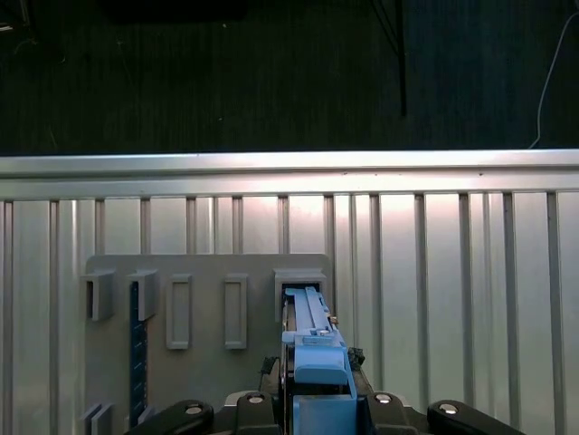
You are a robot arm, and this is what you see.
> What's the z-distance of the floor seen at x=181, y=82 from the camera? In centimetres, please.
112.3 cm
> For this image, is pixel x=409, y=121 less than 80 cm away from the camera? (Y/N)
N
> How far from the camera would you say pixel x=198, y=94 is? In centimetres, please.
112.3 cm
